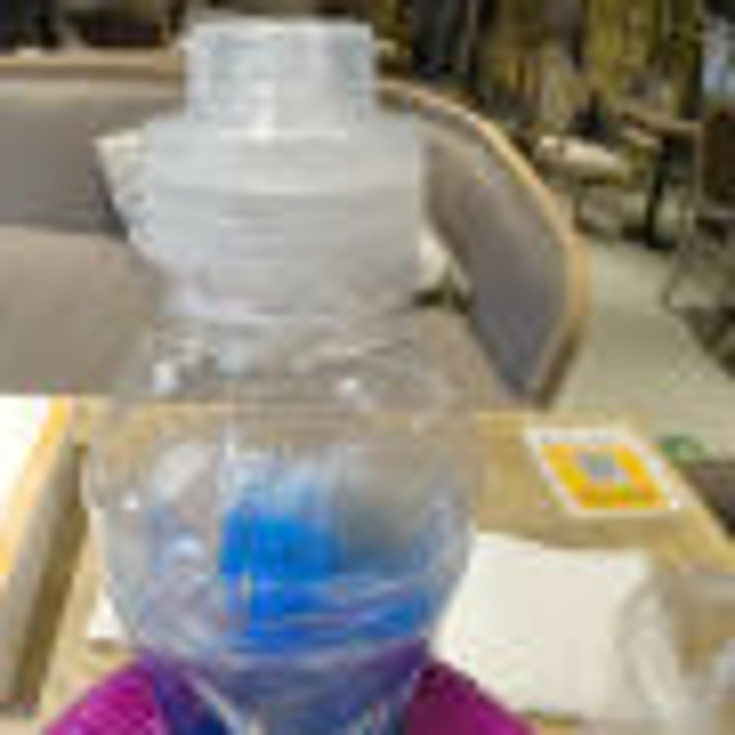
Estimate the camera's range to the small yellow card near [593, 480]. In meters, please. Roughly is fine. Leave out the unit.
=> 0.46
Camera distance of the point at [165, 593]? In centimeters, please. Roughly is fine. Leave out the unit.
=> 8
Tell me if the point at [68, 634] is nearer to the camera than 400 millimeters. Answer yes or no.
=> Yes
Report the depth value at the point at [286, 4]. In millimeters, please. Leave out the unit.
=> 4208
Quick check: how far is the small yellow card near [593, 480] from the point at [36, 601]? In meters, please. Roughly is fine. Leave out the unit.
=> 0.36
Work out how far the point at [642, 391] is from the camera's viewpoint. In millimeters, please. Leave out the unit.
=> 2251
